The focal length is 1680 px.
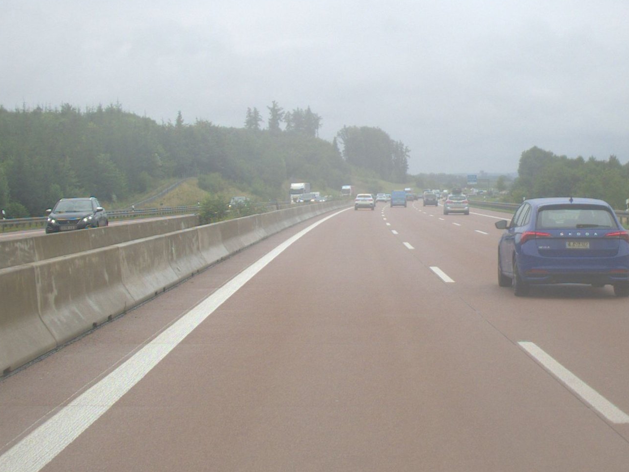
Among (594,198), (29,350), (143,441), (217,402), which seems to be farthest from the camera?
(594,198)

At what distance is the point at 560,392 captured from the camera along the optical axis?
42.9 ft

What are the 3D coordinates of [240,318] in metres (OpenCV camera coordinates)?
(-0.91, 1.00, 20.74)

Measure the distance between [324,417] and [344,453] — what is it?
144 centimetres

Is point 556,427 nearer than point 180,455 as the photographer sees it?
No

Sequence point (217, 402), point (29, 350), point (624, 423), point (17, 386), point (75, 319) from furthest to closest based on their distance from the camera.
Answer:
point (75, 319) > point (29, 350) > point (17, 386) > point (217, 402) > point (624, 423)

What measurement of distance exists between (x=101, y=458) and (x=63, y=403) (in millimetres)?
2718

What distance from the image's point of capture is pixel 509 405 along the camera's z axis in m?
12.3

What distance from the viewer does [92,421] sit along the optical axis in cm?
1143

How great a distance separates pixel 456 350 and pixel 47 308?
397 centimetres

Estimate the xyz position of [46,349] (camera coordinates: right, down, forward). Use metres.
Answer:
(-2.40, 1.02, 15.18)

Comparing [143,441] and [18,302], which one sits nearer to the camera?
[143,441]

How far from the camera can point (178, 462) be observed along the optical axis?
31.8 ft

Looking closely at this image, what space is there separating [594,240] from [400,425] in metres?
12.1

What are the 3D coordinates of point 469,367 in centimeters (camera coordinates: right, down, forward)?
(139, 117, 1506)

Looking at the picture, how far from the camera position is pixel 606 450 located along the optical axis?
33.3 feet

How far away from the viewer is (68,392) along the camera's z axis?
13073 millimetres

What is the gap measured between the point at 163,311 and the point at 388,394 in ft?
30.1

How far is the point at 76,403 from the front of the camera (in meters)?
12.5

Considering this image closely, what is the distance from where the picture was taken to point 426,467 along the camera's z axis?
9.47 m

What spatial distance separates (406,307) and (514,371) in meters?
8.30

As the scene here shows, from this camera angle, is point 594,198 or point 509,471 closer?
point 509,471

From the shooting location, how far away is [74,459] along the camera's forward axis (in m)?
9.80
